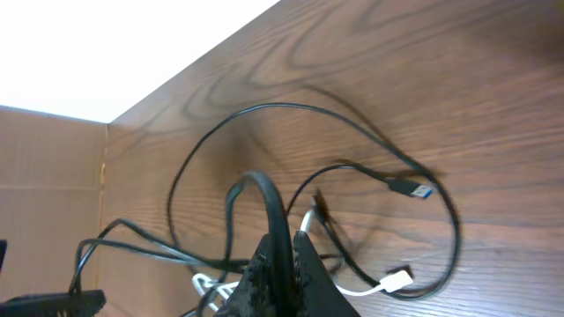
In this image, the depth of the spot at pixel (257, 131) is roughly 17.1 inches.
The vector from the spot at pixel (41, 140) to the spot at pixel (315, 152) has a length of 34.4 inches.
The distance of the spot at pixel (332, 132) from the spot at pixel (174, 177) is about 15.5 inches.
Of the spot at pixel (332, 132) and the spot at pixel (247, 155), the one in front from the camera's view is the spot at pixel (332, 132).
As the crow flies, the spot at pixel (257, 131) to the spot at pixel (247, 155) is 1.6 inches.
